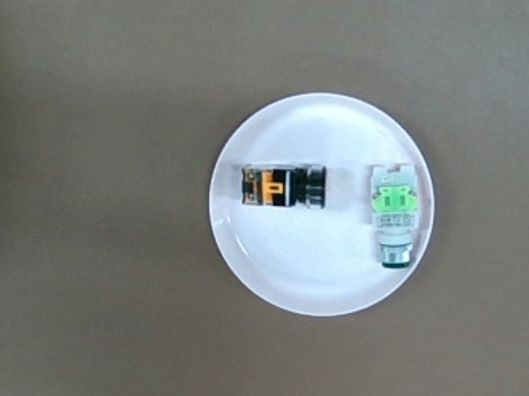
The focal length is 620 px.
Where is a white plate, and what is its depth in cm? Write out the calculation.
Pixel: (309, 261)
Edges: (210, 204), (433, 204)
Span in the image = 433 - 210 = 223 px
Physical span: about 18.3 cm
Depth = focal length * physical span / span in the image = 620 * 18.3 / 223 = 50.9 cm
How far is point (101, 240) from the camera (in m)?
0.547
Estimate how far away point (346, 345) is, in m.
0.559
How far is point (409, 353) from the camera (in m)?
0.556
